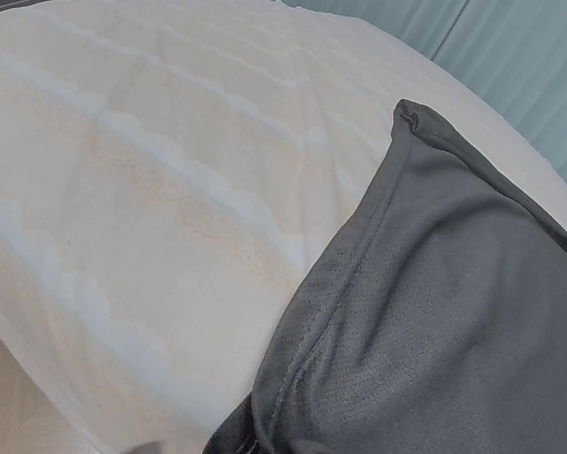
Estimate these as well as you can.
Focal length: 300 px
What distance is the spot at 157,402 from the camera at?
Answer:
83 mm
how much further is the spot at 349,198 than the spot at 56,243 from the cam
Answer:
81 mm
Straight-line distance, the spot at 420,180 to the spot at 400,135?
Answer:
52 mm
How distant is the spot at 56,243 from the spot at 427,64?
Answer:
1127 mm
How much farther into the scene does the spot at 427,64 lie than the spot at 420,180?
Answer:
654 mm
